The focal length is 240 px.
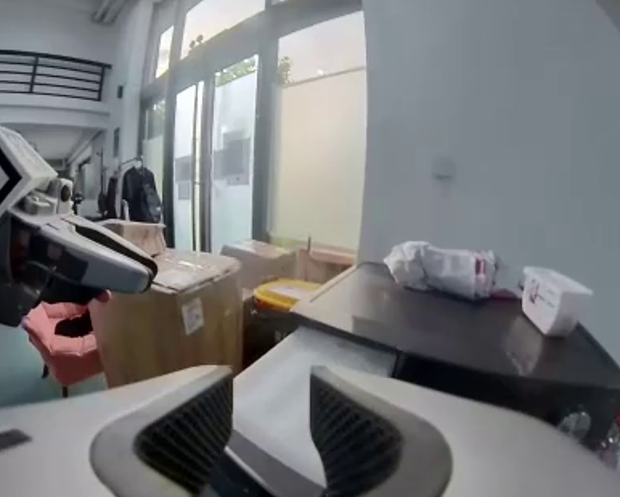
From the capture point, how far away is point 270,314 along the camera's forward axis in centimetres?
114.7

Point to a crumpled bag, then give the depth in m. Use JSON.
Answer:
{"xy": [447, 267], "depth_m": 0.557}

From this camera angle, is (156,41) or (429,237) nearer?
(429,237)

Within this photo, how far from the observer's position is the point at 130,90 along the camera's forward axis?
268.5 cm

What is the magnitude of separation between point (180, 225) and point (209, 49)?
2059 millimetres

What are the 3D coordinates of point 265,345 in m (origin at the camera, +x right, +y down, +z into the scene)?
(-0.226, 0.516, 1.224)

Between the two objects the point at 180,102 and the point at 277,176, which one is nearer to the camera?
the point at 277,176

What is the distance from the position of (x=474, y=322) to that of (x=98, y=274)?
1.856 ft

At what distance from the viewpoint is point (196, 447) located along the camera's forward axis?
0.228 ft

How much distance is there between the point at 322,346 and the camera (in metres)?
0.390

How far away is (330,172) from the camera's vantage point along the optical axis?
1.672 meters

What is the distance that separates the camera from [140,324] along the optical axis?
1.949 feet

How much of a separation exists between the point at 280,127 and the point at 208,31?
5.755 feet

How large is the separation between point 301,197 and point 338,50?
1144 millimetres

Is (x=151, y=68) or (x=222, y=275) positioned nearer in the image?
(x=222, y=275)

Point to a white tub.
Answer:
(551, 296)

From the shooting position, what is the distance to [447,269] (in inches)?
21.87

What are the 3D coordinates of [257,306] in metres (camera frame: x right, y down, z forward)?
(-0.256, 0.291, 1.171)

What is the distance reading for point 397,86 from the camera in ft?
3.498
